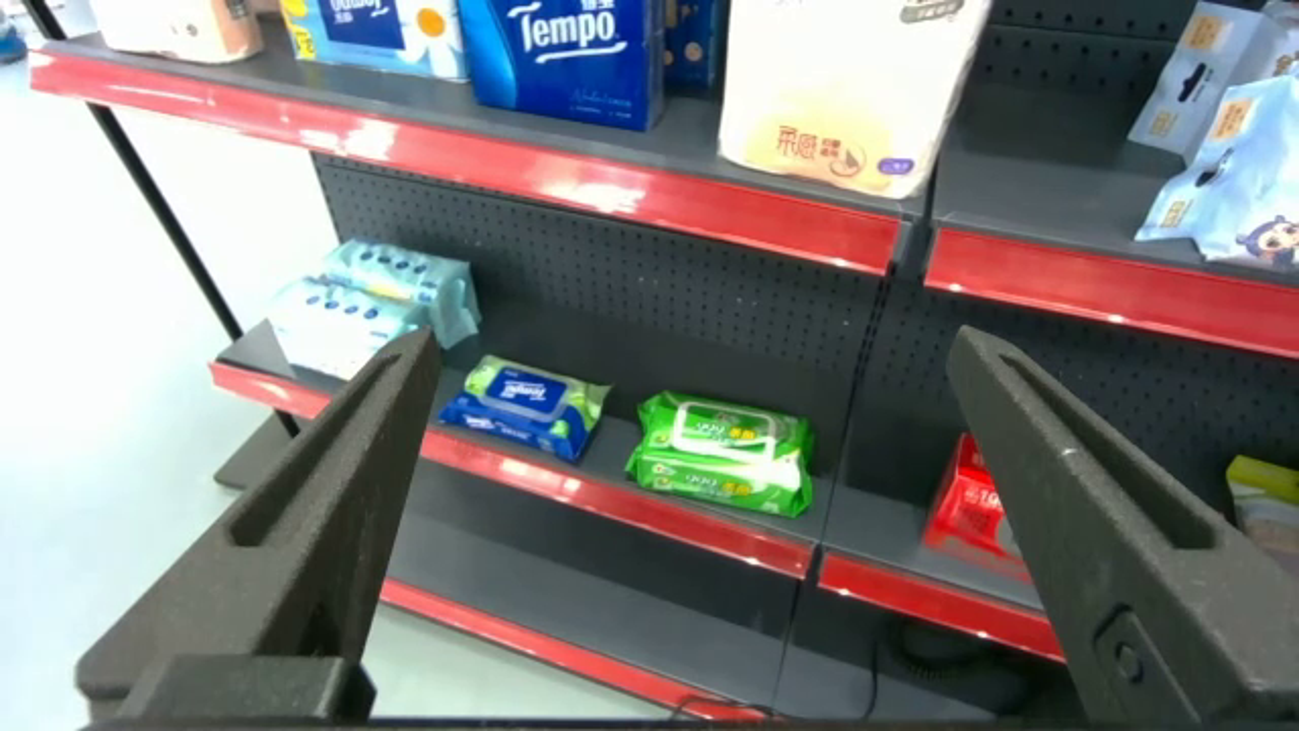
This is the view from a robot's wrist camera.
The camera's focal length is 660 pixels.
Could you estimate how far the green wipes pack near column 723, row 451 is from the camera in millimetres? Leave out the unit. 694
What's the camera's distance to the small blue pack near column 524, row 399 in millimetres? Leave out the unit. 766
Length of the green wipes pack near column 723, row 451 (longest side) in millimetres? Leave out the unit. 177
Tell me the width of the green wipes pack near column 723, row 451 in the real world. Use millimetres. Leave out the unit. 108
